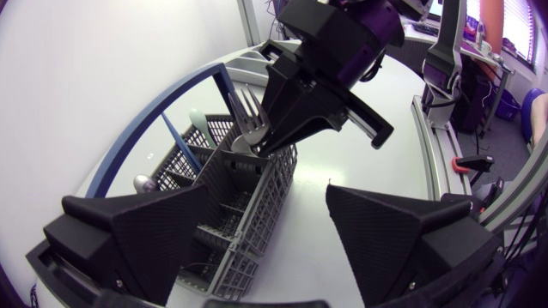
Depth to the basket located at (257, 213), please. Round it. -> 19 centimetres
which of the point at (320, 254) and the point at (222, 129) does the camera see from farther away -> The point at (222, 129)
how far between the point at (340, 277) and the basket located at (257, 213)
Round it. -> 15 centimetres
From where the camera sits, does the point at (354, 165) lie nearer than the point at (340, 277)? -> No
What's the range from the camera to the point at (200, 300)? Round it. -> 21 centimetres
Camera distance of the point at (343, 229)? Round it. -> 9 centimetres
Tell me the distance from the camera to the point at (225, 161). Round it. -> 25 centimetres
